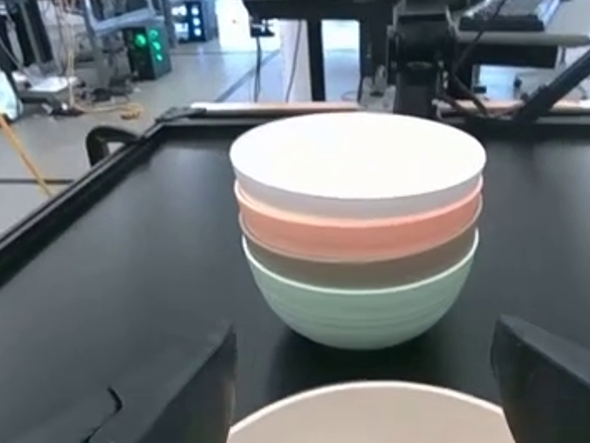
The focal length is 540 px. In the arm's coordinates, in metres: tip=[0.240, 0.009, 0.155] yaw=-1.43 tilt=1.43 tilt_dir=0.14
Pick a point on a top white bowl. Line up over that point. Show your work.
Top white bowl: at (352, 165)
Where the gripper would land: below the image
Gap right in the image ≈ 0.011 m
Gap up in the image ≈ 0.261 m
Image right, in the arm's axes = (cos(yaw), sin(yaw)) = (cos(-1.43), sin(-1.43)) = (0.140, -0.990)
Image up, in the arm's axes = (-sin(yaw), cos(yaw)) = (0.990, 0.140)
Move = gap right · image right + gap up · image up = 0.011 · (0.140, -0.990) + 0.261 · (0.990, 0.140) = (0.260, 0.026) m
Target = tip + move = (0.240, 0.009) + (0.260, 0.026) = (0.500, 0.035) m
Distance to move = √(0.260² + 0.026²) = 0.261 m
Already lined up (within 0.02 m)? 0.261 ≥ 0.02, so no
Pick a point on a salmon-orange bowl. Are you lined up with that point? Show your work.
Salmon-orange bowl: at (325, 238)
Where the gripper would land: below the image
Gap right in the image ≈ -0.008 m
Gap up in the image ≈ 0.164 m
Image right, in the arm's axes = (cos(yaw), sin(yaw)) = (cos(-1.43), sin(-1.43)) = (0.140, -0.990)
Image up, in the arm's axes = (-sin(yaw), cos(yaw)) = (0.990, 0.140)
Move = gap right · image right + gap up · image up = -0.008 · (0.140, -0.990) + 0.164 · (0.990, 0.140) = (0.161, 0.031) m
Target = tip + move = (0.240, 0.009) + (0.161, 0.031) = (0.401, 0.040) m
Distance to move = √(0.161² + 0.031²) = 0.164 m
Lined up (within 0.02 m)? 0.164 ≥ 0.02, so no
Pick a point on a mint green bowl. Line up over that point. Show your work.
Mint green bowl: at (359, 320)
Where the gripper would land: below the image
Gap right in the image ≈ 0.008 m
Gap up in the image ≈ 0.163 m
Image right, in the arm's axes = (cos(yaw), sin(yaw)) = (cos(-1.43), sin(-1.43)) = (0.140, -0.990)
Image up, in the arm's axes = (-sin(yaw), cos(yaw)) = (0.990, 0.140)
Move = gap right · image right + gap up · image up = 0.008 · (0.140, -0.990) + 0.163 · (0.990, 0.140) = (0.162, 0.015) m
Target = tip + move = (0.240, 0.009) + (0.162, 0.015) = (0.402, 0.024) m
Distance to move = √(0.162² + 0.015²) = 0.163 m
Already lined up (within 0.02 m)? 0.163 ≥ 0.02, so no
